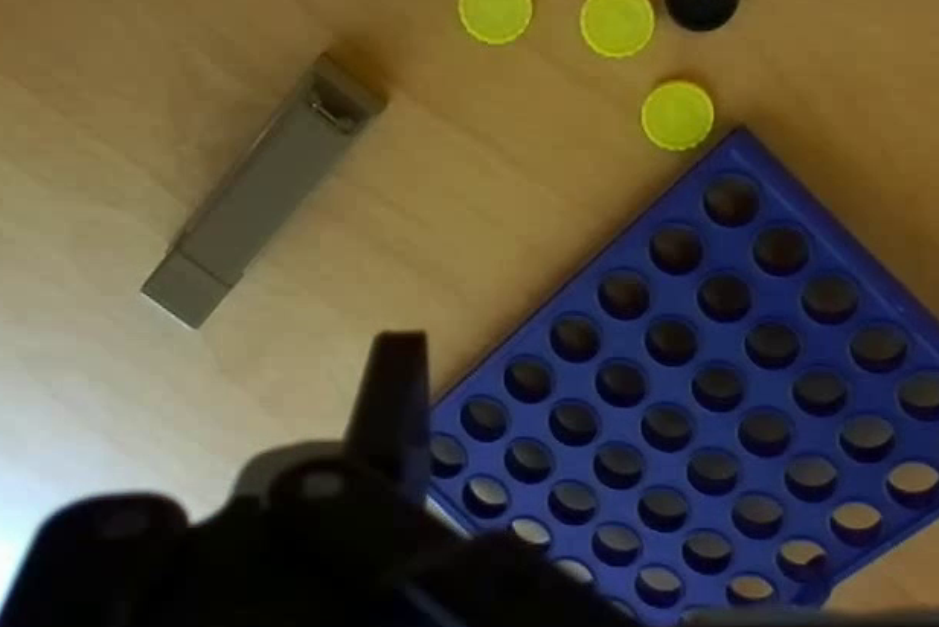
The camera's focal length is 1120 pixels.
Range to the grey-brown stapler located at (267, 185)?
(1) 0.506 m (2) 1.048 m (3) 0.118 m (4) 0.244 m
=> 1
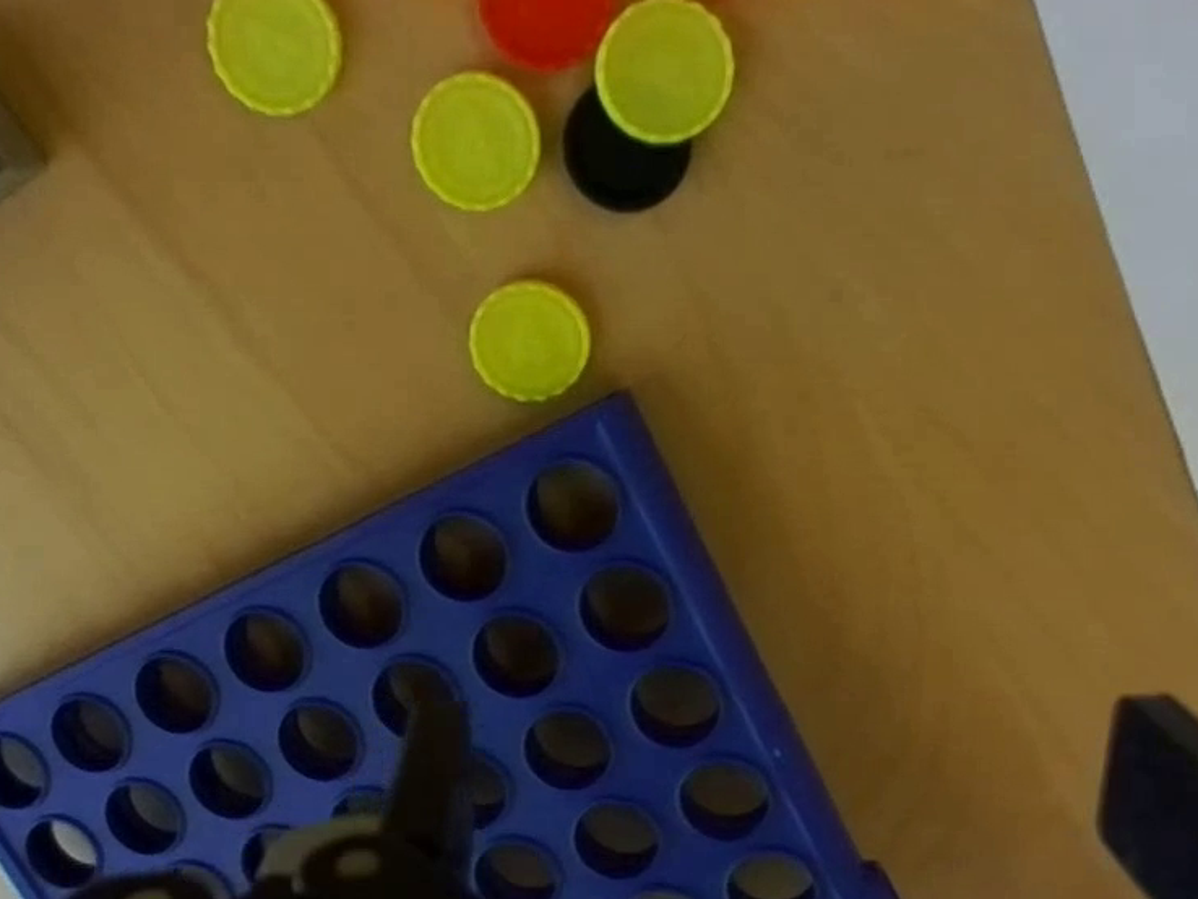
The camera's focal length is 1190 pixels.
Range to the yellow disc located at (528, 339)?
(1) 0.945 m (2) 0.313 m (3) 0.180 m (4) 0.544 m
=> 2
